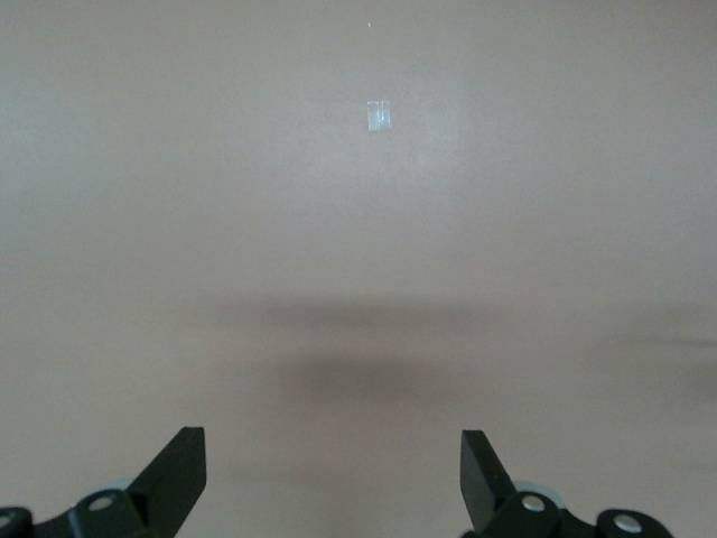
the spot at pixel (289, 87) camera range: 47.0 cm.
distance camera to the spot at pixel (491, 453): 13.1 cm.
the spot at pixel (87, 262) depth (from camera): 50.6 cm.
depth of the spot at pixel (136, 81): 47.4 cm.
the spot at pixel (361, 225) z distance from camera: 48.9 cm.
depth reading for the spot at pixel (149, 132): 48.2 cm.
